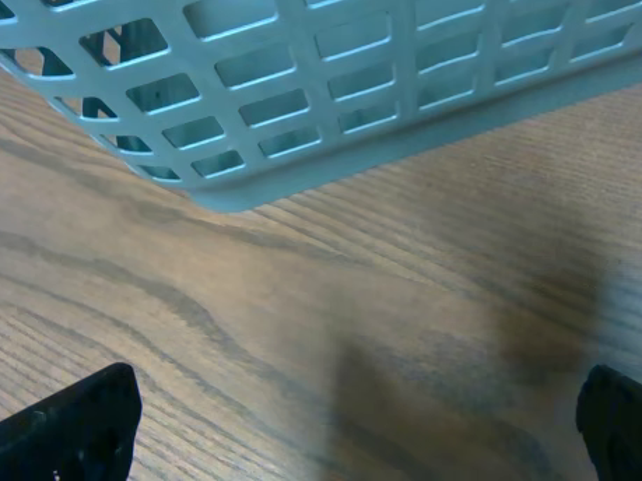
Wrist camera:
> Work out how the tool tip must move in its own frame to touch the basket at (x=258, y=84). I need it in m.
left by 0.034, up by 0.048, forward by 0.098
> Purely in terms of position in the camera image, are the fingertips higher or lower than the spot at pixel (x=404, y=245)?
lower
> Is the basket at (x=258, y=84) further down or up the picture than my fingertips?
up
